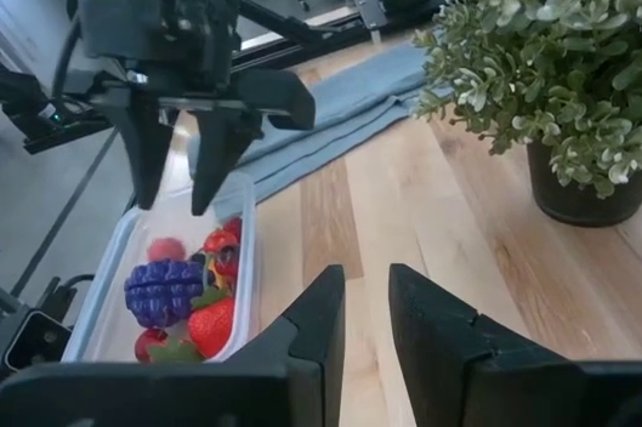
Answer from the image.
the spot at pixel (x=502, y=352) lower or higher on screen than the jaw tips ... lower
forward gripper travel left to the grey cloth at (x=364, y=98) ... 0.359 m
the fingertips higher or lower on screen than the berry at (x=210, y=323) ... higher
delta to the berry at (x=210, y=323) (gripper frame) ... left by 0.084 m, then down by 0.094 m, then forward by 0.108 m
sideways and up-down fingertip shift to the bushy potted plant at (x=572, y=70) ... right by 0.086 m, then up by 0.054 m
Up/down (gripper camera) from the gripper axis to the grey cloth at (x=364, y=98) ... up
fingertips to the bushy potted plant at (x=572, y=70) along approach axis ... 0.070 m
